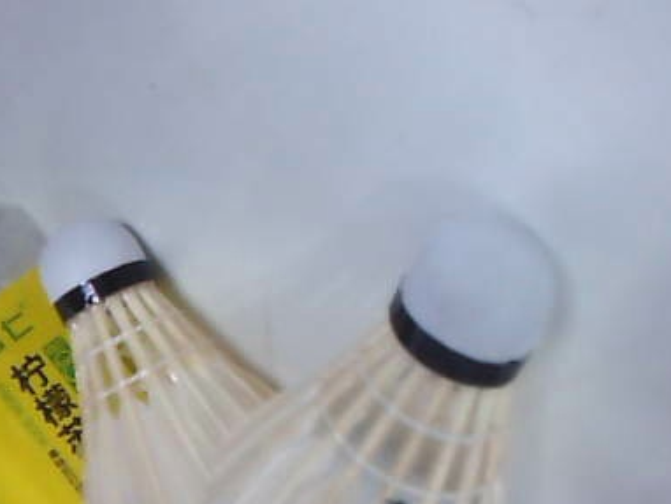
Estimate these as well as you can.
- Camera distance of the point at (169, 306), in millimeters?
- I'd say 212 millimeters.
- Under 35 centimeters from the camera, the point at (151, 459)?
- Yep.
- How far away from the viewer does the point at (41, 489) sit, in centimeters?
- The depth is 22.2 centimeters.
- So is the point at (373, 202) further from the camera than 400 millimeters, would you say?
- Nope.
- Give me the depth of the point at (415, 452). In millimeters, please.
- The point at (415, 452) sits about 145 millimeters away.
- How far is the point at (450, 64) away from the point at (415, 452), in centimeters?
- approx 6.9 centimeters
